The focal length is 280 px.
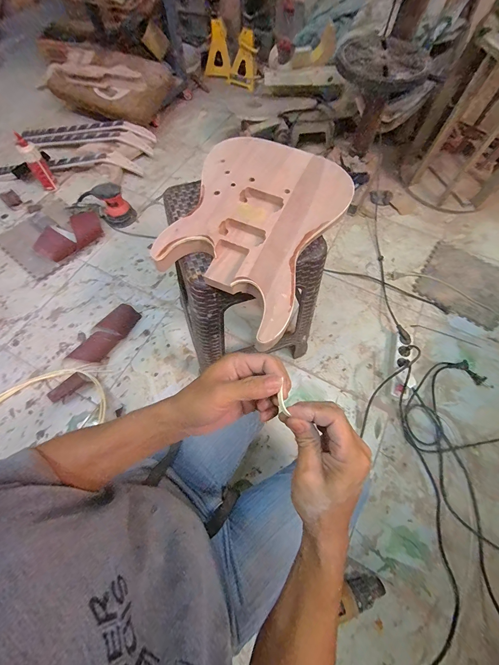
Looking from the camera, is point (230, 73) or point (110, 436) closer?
point (110, 436)

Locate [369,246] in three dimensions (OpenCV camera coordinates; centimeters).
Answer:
(47.8, -34.2, 112.6)

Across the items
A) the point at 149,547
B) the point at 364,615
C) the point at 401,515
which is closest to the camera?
the point at 149,547

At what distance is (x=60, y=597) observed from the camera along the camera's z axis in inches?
7.24

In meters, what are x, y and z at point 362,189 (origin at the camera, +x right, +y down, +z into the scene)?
(0.460, -0.583, 1.154)

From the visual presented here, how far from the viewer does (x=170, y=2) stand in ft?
4.453

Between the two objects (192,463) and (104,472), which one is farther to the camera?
(192,463)

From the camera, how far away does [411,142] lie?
4.020 ft

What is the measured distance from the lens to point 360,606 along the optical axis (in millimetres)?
639

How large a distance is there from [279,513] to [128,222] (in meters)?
1.148

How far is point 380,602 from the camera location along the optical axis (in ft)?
2.185

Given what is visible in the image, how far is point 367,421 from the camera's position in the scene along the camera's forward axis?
2.775ft

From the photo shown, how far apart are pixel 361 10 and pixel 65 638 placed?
182.7 centimetres

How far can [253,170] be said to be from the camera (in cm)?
56.2

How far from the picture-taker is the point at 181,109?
1.434m

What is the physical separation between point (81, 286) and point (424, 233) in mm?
1349

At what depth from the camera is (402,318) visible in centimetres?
100.6

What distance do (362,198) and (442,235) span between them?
13.78 inches

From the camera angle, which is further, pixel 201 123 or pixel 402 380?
pixel 201 123

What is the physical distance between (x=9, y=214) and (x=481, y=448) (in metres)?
1.897

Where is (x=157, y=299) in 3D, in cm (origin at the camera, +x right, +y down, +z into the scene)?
(-33.2, -11.9, 102.1)

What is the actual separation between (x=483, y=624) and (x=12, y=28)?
3159mm

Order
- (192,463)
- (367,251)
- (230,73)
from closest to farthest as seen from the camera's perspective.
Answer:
(192,463) < (367,251) < (230,73)
